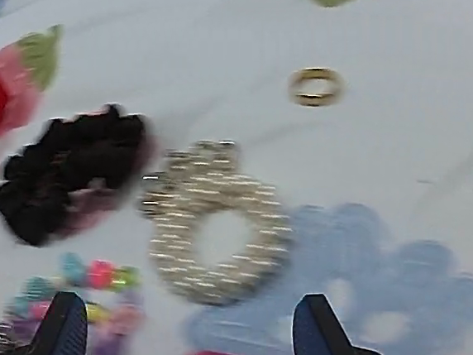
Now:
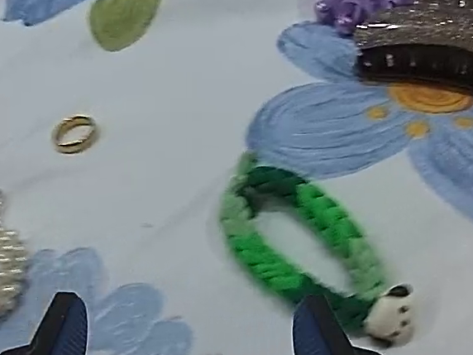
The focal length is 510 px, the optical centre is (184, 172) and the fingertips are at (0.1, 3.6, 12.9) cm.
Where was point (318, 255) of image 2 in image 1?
out of view
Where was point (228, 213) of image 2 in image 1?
out of view
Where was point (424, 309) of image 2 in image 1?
out of view
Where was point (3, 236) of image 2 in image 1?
[260, 190]
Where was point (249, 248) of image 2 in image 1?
out of view
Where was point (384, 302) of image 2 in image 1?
out of view
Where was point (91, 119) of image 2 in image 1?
[331, 72]
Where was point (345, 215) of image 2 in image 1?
out of view
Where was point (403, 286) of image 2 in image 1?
out of view
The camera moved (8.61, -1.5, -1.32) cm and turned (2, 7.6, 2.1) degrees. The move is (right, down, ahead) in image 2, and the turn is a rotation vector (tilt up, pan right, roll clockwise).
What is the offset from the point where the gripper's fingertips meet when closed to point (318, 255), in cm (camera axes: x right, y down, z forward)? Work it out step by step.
Same point in image 1: out of view, so can't triangulate
Depth by eye ≈ 18.3 cm
Right of the camera ≈ 5.0 cm
Down from the camera ≈ 3.1 cm
Offset = (right, down, depth) - fingertips = (5.0, 3.1, 18.3) - (0.1, 3.6, 12.9) = (4.9, -0.5, 5.4) cm
Between the fingers? no
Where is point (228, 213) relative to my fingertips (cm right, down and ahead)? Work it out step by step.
Same point in image 1: out of view, so can't triangulate
Depth by eye ≈ 19.4 cm
Right of the camera = (x - centre x) · depth / focal length = (228 - 184) · 19.4 / 510 = 1.7 cm
Down from the camera = (y - centre y) · depth / focal length = (213 - 172) · 19.4 / 510 = 1.6 cm
Offset = (right, down, depth) - fingertips = (1.7, 1.6, 19.4) - (0.1, 3.6, 12.9) = (1.6, -2.0, 6.5) cm
Between the fingers? no
